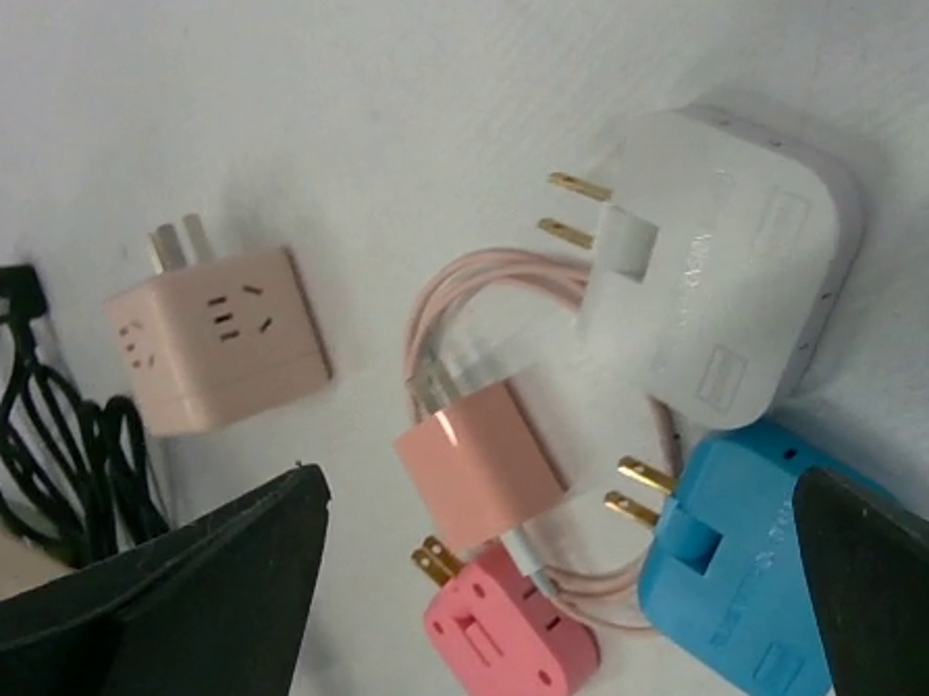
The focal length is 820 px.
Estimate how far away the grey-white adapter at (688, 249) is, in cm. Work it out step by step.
Real size ≈ 6.5 cm
Edge pixels: (633, 381), (743, 121)
Size in the image = sqrt((743 - 633)^2 + (381 - 121)^2) = 282 px
Distance from the camera = focal length * real size / size in the image = 820 * 6.5 / 282 = 18.9 cm
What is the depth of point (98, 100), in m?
0.375
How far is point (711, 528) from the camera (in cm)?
20.4
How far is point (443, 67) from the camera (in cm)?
23.4
